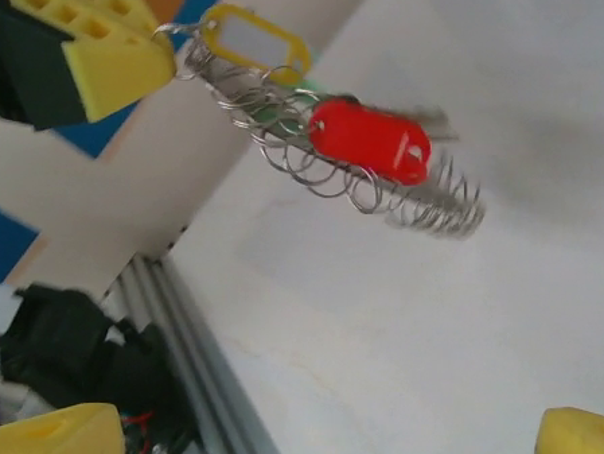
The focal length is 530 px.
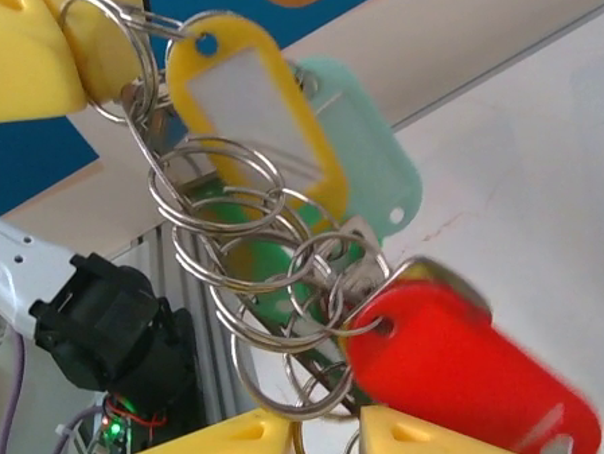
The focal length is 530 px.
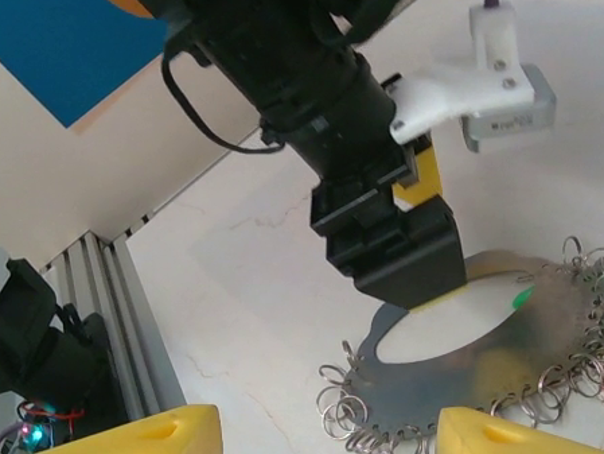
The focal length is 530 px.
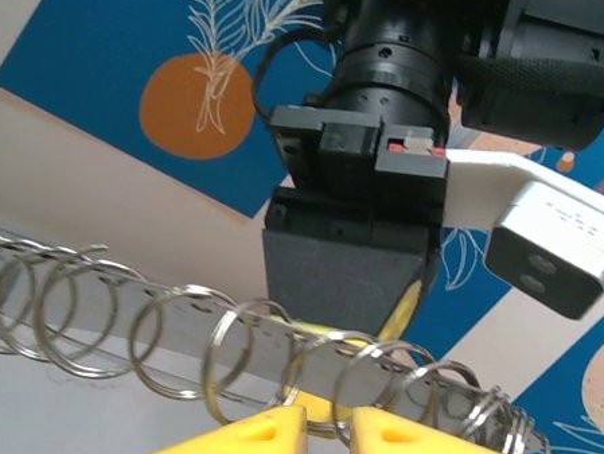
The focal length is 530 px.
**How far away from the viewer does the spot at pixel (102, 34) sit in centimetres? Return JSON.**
{"answer_cm": 63.2}

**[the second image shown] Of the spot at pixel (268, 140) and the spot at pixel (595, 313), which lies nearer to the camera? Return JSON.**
{"answer": "spot at pixel (268, 140)"}

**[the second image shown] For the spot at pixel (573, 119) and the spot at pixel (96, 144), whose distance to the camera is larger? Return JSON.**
{"answer": "spot at pixel (96, 144)"}

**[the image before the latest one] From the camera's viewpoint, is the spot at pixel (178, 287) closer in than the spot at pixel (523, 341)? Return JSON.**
{"answer": false}

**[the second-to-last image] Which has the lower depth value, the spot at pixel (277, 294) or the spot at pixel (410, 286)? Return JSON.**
{"answer": "spot at pixel (410, 286)"}

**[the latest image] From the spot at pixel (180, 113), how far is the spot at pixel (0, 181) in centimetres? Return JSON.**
{"answer_cm": 24.4}

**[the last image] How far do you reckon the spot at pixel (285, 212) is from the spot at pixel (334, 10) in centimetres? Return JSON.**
{"answer_cm": 12.0}

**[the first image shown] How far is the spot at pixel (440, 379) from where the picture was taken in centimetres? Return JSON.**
{"answer_cm": 29.8}

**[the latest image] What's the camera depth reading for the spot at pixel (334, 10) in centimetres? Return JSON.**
{"answer_cm": 26.3}

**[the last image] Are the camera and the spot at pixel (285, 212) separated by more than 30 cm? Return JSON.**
{"answer": false}

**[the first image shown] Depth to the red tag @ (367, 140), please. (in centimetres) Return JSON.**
{"answer_cm": 20.3}

